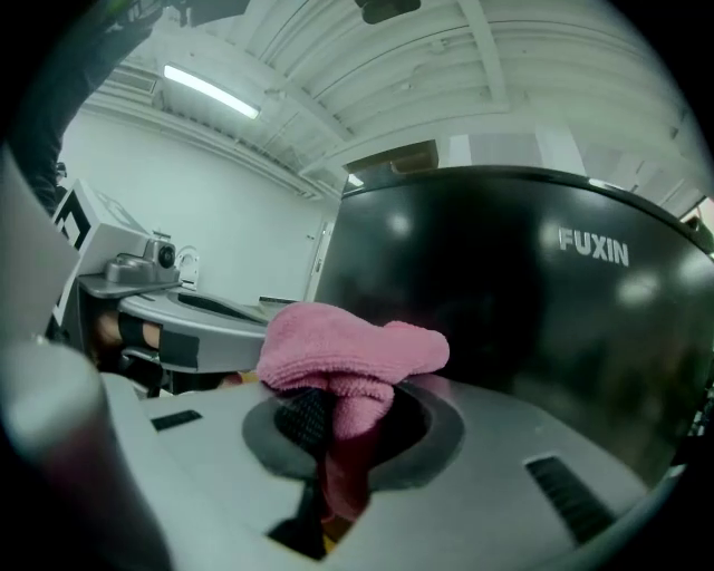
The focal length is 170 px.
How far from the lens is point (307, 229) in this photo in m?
3.482

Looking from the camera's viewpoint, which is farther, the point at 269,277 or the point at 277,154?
the point at 269,277

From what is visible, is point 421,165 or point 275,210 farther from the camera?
point 275,210

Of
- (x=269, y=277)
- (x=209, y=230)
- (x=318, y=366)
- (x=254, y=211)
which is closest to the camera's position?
(x=318, y=366)

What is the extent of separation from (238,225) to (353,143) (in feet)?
7.299

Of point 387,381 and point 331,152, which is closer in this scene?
point 387,381

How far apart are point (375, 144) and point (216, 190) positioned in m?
2.472

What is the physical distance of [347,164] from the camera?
7.104ft

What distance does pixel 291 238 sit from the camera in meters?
3.276

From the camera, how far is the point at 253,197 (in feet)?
8.278

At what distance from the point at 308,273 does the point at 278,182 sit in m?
1.995

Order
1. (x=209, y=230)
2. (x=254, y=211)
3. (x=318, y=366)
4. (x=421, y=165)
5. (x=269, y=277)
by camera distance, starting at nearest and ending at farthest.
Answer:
1. (x=318, y=366)
2. (x=421, y=165)
3. (x=209, y=230)
4. (x=254, y=211)
5. (x=269, y=277)

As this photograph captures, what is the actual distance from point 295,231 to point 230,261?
1.383m

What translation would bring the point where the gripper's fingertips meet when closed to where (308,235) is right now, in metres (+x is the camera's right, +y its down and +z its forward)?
(-0.994, -1.050, 3.433)

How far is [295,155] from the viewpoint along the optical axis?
236.1cm

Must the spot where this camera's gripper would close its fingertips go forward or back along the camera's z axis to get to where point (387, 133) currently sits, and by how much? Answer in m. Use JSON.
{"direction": "forward", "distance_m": 1.281}

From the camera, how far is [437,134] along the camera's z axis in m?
1.203

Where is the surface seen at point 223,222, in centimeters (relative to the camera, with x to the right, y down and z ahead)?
(-213.7, -96.7, 226.9)

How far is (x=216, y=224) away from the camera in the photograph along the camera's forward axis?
2.201m

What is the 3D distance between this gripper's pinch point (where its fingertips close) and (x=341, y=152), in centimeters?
244.6

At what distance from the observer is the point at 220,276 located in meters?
2.415

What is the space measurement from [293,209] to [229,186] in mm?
1282

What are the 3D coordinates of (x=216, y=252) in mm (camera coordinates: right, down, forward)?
(-2255, -475, 2299)

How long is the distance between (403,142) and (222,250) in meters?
3.017

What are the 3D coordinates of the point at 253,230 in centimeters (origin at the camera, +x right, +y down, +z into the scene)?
(-179.0, -91.3, 267.7)

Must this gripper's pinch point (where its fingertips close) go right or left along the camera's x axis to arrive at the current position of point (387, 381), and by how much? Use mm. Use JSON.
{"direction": "right", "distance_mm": 23}

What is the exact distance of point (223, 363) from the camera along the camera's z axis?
0.285 feet
